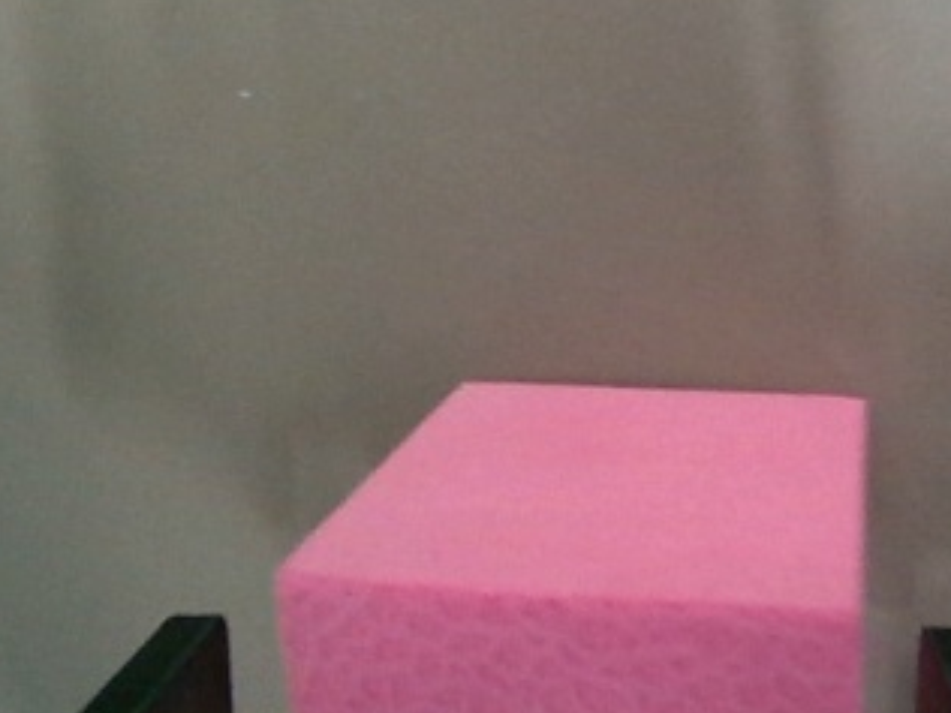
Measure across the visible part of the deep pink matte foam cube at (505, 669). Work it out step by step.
Physical span ≈ 5.8 cm
Edge pixels: (290, 669), (859, 669)
Apparent span = 859 - 290 = 569 px
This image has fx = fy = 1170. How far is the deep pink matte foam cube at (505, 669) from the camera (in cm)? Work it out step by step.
Distance from the camera = focal length · physical span / apparent span = 1170 · 5.8 / 569 = 11.9 cm
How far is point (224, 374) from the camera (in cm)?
19.2
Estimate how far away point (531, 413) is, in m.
0.161
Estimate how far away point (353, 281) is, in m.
0.182
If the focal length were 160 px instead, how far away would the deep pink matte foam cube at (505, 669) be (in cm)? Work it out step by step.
Distance from the camera = focal length · physical span / apparent span = 160 · 5.8 / 569 = 1.6 cm
